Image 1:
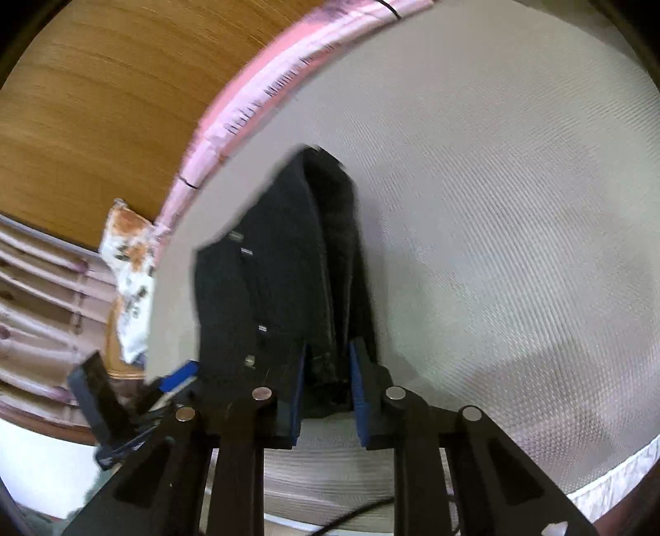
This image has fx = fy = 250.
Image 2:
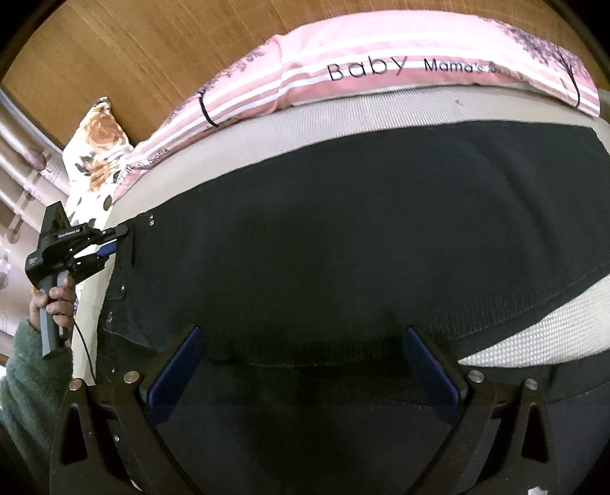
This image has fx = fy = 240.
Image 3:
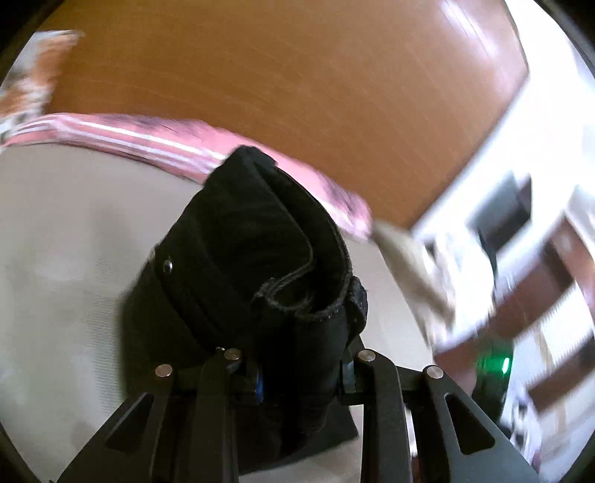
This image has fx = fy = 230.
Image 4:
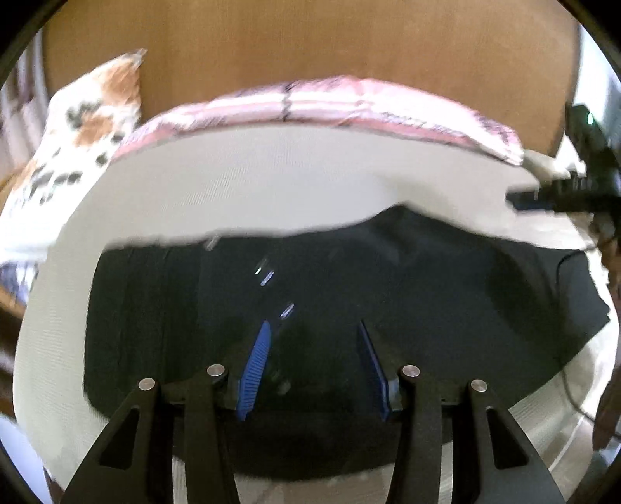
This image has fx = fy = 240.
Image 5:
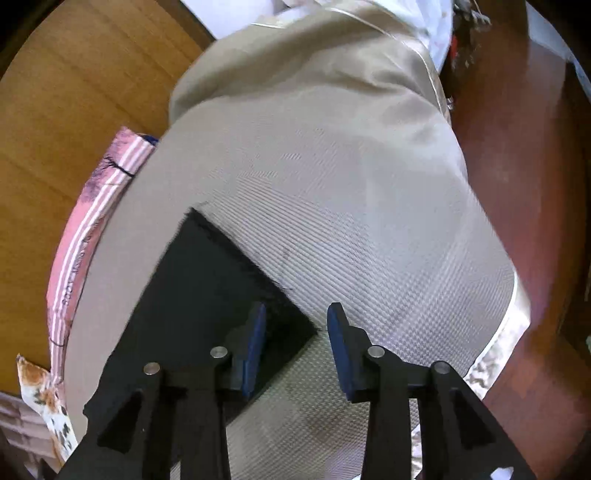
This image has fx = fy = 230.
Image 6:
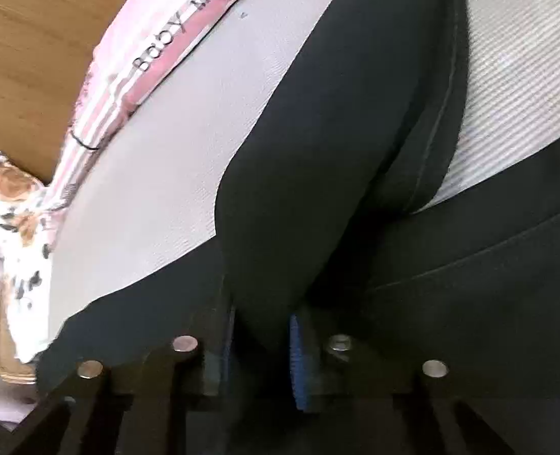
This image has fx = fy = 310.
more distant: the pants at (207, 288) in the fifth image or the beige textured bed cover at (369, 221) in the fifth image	the pants
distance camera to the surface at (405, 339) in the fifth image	106 mm
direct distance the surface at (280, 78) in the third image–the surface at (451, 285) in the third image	1051 mm
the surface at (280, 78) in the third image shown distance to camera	453 mm
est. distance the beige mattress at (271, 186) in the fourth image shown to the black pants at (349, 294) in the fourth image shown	179 mm
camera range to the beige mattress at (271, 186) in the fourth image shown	291 mm
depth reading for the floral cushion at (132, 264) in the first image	829 mm
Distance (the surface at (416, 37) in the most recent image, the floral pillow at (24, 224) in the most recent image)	1018 mm
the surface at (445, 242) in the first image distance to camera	146 mm
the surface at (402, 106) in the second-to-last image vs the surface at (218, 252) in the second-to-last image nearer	the surface at (218, 252) in the second-to-last image
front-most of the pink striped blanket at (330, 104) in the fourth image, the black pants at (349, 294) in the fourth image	the black pants
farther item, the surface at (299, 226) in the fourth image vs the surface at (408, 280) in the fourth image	the surface at (299, 226) in the fourth image
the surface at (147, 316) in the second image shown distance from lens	200 mm
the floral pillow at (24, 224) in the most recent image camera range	709 mm
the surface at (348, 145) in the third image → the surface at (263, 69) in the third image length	343 mm
